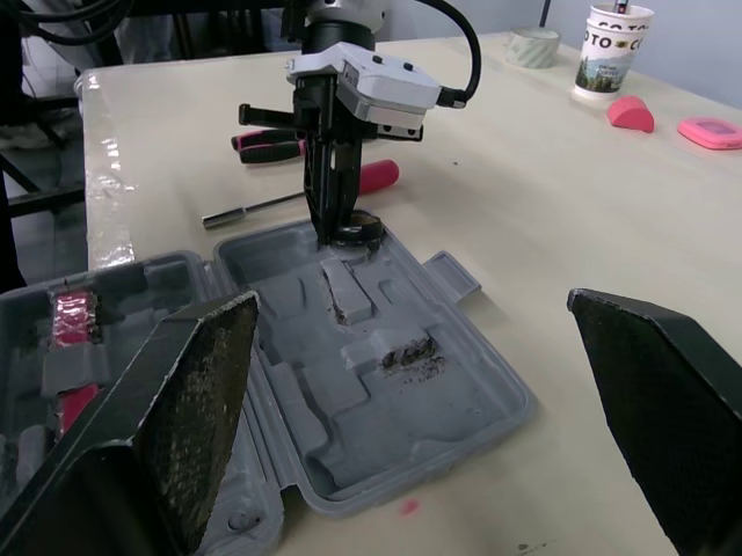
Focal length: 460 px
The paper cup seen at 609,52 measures 57 mm across.
